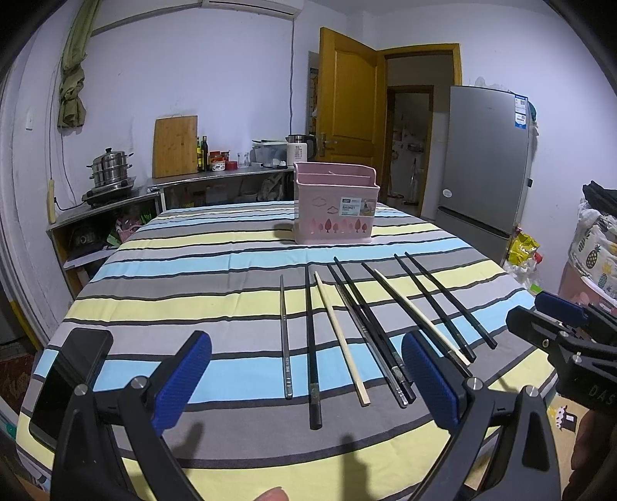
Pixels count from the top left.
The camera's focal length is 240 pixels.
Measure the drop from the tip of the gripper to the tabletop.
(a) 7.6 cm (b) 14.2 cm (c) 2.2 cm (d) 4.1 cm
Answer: (a) 7.6 cm
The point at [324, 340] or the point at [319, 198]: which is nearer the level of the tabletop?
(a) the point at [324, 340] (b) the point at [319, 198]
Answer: (a) the point at [324, 340]
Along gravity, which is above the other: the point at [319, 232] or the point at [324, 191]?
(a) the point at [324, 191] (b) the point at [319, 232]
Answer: (a) the point at [324, 191]
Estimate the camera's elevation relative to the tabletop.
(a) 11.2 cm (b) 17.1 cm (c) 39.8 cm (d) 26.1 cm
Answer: (b) 17.1 cm
